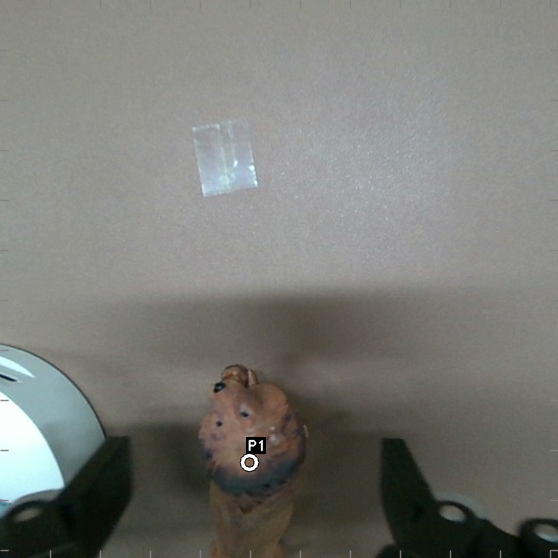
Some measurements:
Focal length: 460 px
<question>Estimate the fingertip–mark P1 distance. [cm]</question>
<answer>Around 2.3 centimeters to mark P1.</answer>
